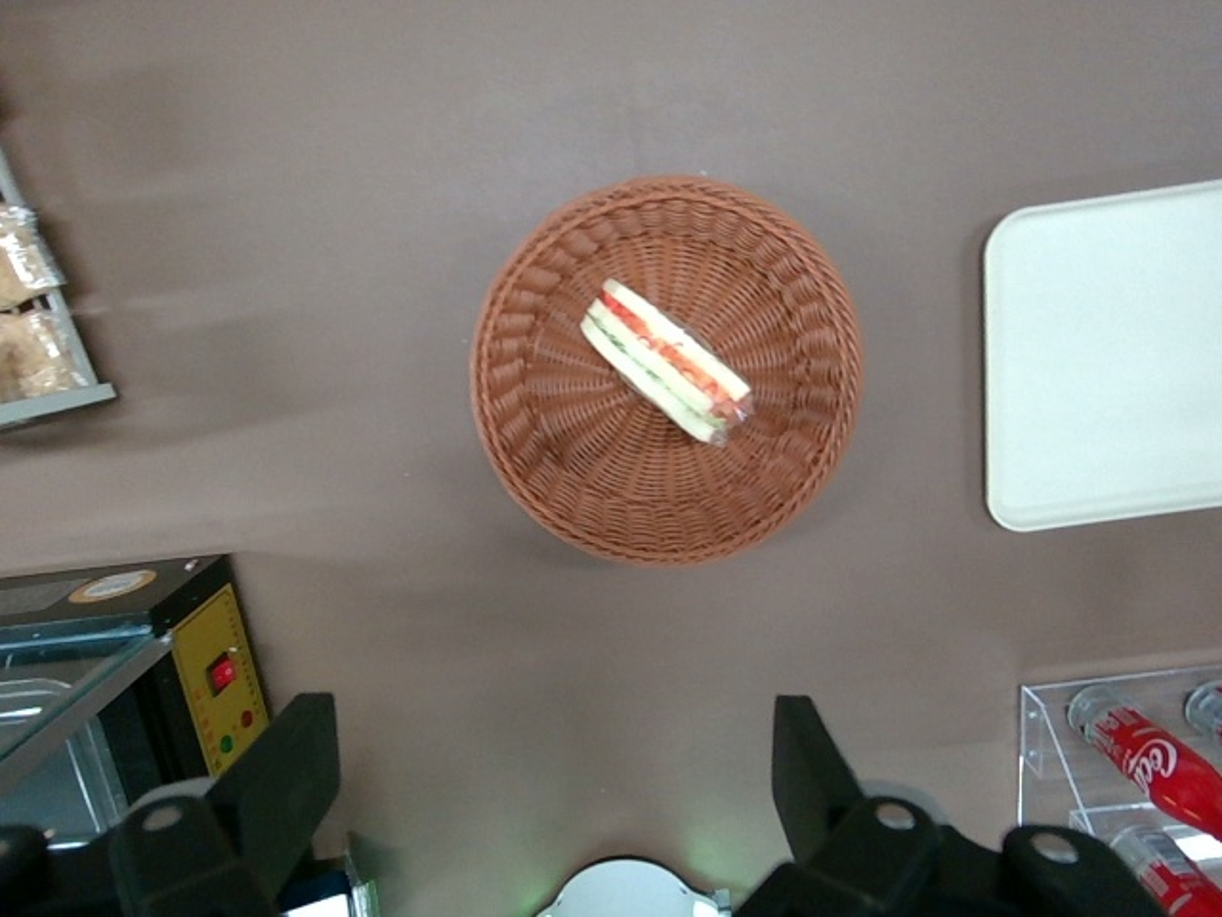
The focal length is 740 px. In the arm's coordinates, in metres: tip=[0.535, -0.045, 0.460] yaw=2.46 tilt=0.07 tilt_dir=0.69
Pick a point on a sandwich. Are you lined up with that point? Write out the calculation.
Sandwich: at (663, 362)
Spot straight below the gripper: (605, 401)
Error right in the image ≈ 0.042 m
Error up in the image ≈ 0.039 m
Image right, in the arm's axes = (cos(yaw), sin(yaw)) = (cos(2.46), sin(2.46)) = (-0.777, 0.630)
Image up, in the arm's axes = (-sin(yaw), cos(yaw)) = (-0.630, -0.777)
Move = error right * image right + error up * image up = 0.042 * (-0.777, 0.630) + 0.039 * (-0.630, -0.777) = (-0.057, -0.004) m
New position = tip + move = (0.535, -0.045) + (-0.057, -0.004) = (0.478, -0.049) m
Distance to move = sqrt((-0.057)^2 + (-0.004)^2) = 0.057 m
Lined up (within 0.02 m)? 0.057 >= 0.02, so no
